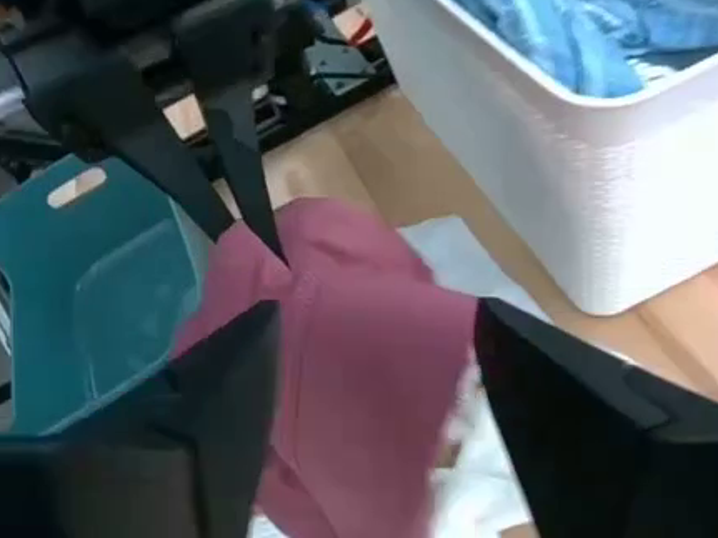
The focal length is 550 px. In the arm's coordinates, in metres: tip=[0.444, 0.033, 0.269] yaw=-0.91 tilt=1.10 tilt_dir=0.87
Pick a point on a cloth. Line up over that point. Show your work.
Cloth: at (635, 22)
Going straight down, the gripper lands at: (445, 407)
Offset right in the picture ~ 0.143 m
Offset up in the picture ~ 0.301 m
Picture right, in the arm's axes = (cos(yaw), sin(yaw)) = (cos(-0.91), sin(-0.91)) = (0.614, -0.790)
Picture up, in the arm's axes = (-sin(yaw), cos(yaw)) = (0.790, 0.614)
Move = offset right * picture right + offset up * picture up = 0.143 * (0.614, -0.790) + 0.301 * (0.790, 0.614) = (0.326, 0.072) m
New position = tip + move = (0.444, 0.033) + (0.326, 0.072) = (0.770, 0.105) m
Distance to move = sqrt(0.326**2 + 0.072**2) = 0.334 m
Already lined up (within 0.02 m)? 0.334 >= 0.02, so no
